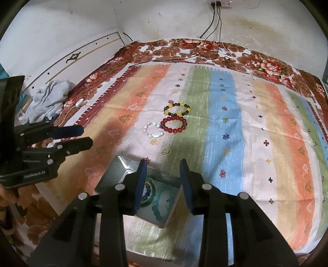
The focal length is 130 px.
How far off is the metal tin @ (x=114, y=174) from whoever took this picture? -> 9.5 inches
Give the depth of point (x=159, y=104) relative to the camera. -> 17.2 inches
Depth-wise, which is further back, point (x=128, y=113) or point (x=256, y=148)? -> Point (x=128, y=113)
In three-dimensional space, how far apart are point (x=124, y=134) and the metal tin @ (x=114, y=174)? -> 5.8 inches
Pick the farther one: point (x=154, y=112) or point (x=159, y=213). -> Point (x=154, y=112)
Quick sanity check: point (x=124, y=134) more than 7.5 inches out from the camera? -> Yes
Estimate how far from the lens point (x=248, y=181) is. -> 9.0 inches
